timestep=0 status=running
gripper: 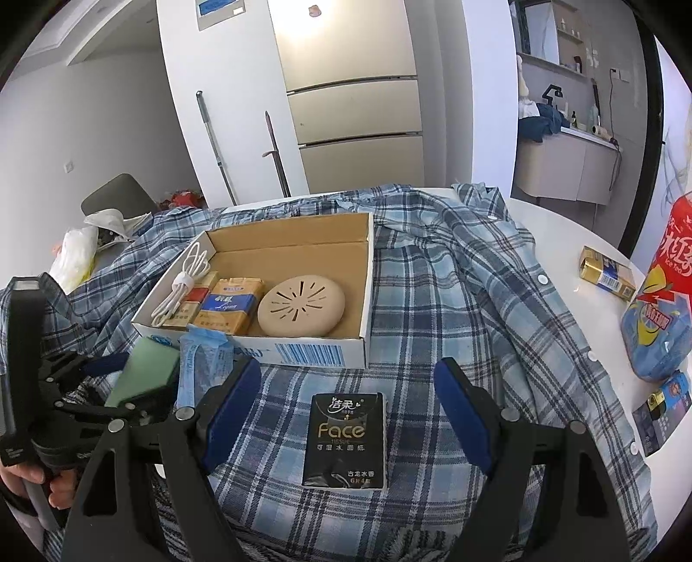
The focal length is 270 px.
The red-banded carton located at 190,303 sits 25 cm from the camera.
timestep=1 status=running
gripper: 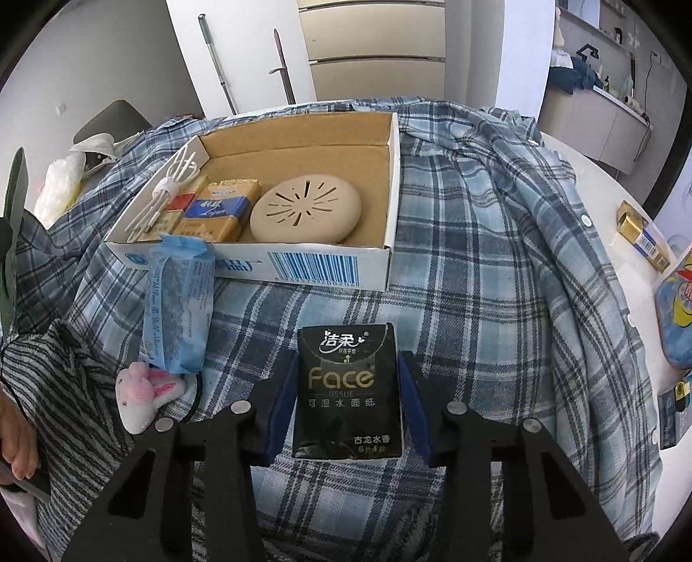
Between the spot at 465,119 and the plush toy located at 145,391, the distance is 37 cm.
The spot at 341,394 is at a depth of 11 cm.
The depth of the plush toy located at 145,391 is 11 cm.
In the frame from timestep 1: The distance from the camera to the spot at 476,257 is 17 cm.
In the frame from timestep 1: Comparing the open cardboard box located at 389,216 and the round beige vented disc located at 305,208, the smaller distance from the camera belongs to the open cardboard box.
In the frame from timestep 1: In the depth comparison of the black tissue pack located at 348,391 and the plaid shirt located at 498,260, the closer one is the black tissue pack.
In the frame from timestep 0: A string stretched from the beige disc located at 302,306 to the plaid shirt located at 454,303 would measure 14 cm.
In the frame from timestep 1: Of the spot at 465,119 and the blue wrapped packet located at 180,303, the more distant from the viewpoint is the spot at 465,119.
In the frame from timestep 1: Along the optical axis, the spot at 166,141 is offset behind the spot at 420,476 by 23 cm.
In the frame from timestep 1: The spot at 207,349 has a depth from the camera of 15 cm.
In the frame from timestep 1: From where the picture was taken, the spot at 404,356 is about 11 cm away.
